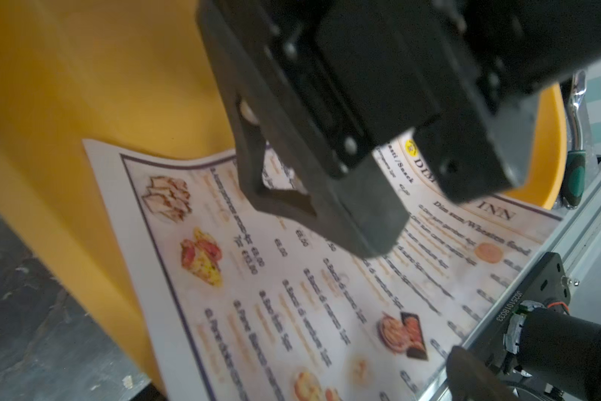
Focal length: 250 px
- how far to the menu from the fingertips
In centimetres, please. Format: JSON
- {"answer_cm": 1.0}
